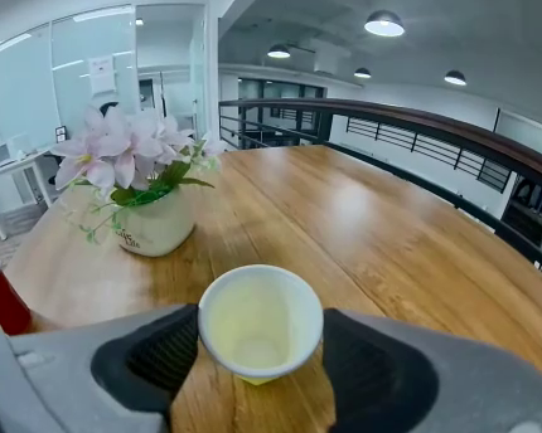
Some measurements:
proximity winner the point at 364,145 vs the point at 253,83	The point at 253,83.
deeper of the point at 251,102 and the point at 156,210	The point at 251,102.
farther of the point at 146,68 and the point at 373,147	The point at 373,147.
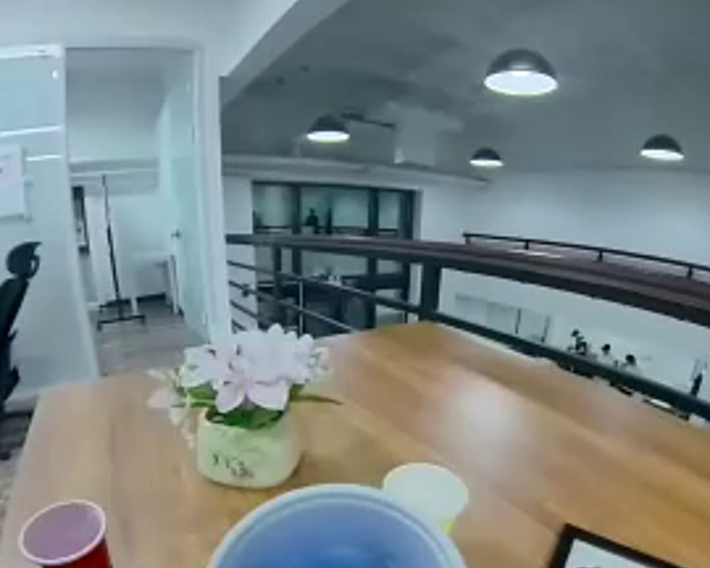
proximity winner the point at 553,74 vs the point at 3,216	The point at 3,216.
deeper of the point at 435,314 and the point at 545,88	The point at 545,88.
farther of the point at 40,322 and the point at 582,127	The point at 582,127.
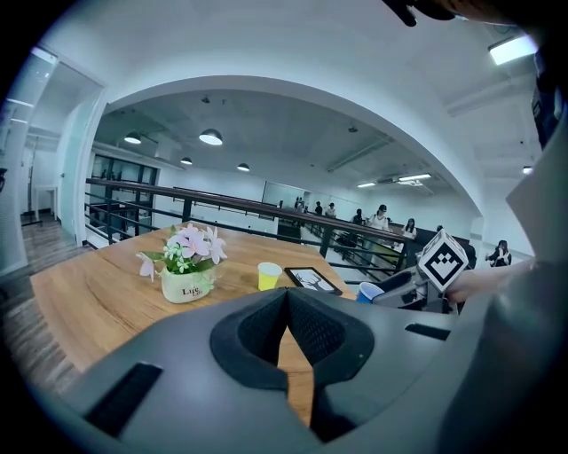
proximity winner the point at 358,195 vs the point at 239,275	The point at 239,275.
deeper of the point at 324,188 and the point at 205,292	The point at 324,188.
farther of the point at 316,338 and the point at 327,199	The point at 327,199.
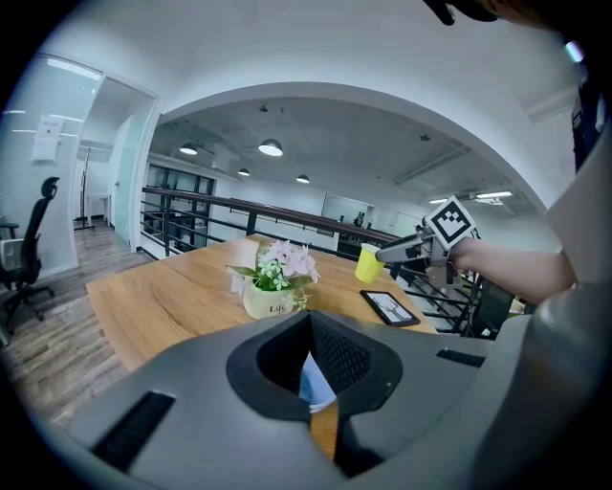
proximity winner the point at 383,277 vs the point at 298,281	The point at 298,281.
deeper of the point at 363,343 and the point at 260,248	The point at 260,248.
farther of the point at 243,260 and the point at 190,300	The point at 243,260.
